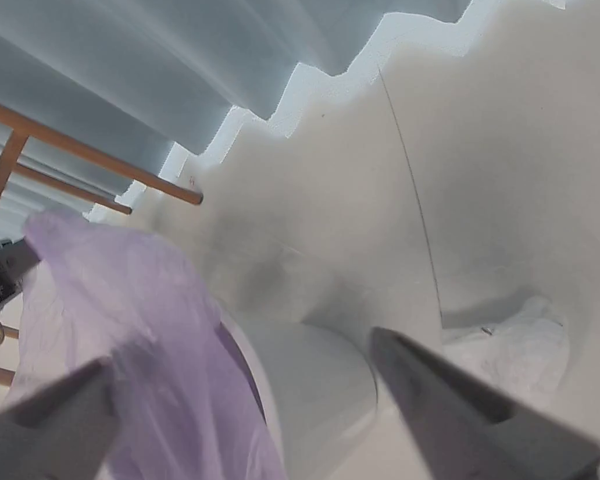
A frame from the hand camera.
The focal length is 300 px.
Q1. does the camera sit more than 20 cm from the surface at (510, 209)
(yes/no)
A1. yes

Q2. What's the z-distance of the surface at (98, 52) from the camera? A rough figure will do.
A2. 39 cm

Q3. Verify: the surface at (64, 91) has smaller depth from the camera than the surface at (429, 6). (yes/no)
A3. no

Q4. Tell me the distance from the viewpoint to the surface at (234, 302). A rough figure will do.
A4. 52 cm

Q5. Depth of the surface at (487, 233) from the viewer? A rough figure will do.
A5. 32 cm

